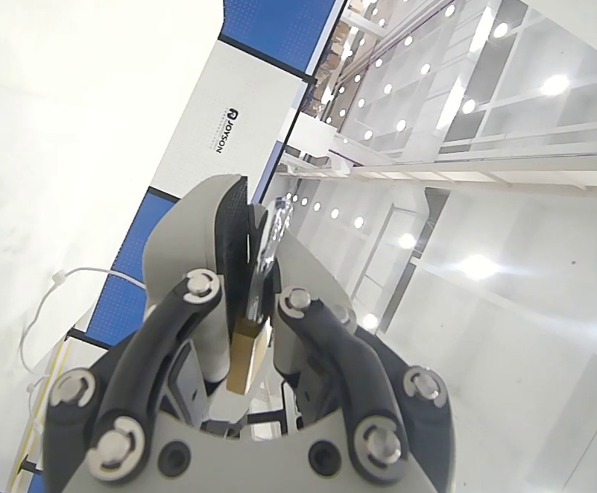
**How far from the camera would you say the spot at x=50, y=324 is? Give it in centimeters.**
Roughly 43 centimeters

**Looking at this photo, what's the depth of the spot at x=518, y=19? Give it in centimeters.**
Roughly 740 centimeters

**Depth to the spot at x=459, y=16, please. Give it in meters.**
Roughly 7.69 meters

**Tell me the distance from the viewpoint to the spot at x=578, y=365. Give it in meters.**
Roughly 6.00 meters

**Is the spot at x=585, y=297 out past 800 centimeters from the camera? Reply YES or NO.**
NO

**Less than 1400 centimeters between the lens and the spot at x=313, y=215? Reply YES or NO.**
YES

